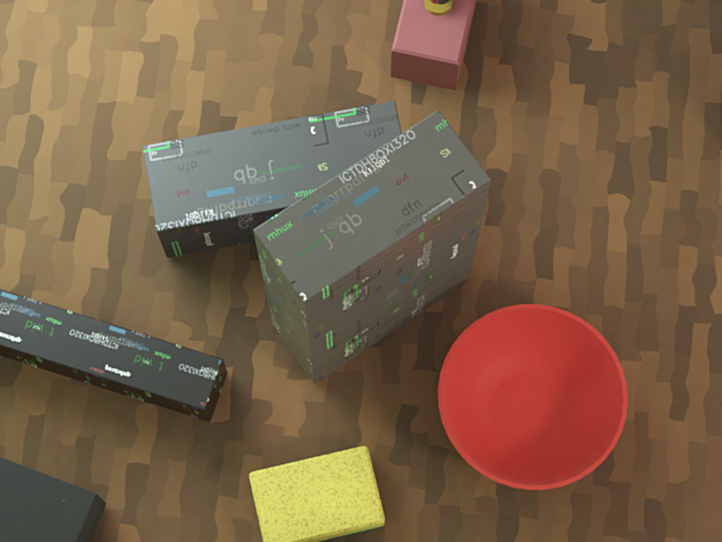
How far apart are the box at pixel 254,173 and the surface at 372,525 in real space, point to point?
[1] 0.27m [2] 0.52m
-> [1]
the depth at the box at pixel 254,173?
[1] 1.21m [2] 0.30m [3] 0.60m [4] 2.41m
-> [1]
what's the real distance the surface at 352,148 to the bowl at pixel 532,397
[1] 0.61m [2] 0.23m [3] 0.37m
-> [2]
